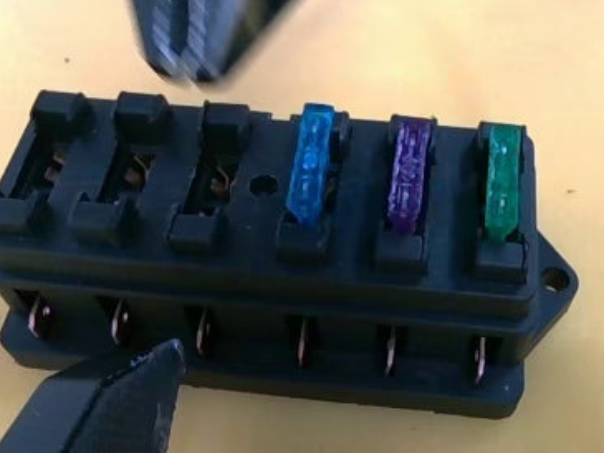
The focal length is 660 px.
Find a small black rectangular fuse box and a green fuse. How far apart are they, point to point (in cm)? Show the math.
Small black rectangular fuse box: pixel (333, 257), depth: about 10.6 cm
Green fuse: pixel (502, 174), depth: about 10.7 cm
Difference in the image plane: about 3.0 cm
Depth difference = 10.7 - 10.6 = 0.1 cm
Straight-line distance = sqrt(difference in the image plane^2 + depth difference^2) = sqrt(3.0^2 + 0.1^2) = 3.0 cm
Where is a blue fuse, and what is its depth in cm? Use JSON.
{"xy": [306, 187], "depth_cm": 10.7}
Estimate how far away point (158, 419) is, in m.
0.090
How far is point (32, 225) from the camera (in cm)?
10.6
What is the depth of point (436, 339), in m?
0.111
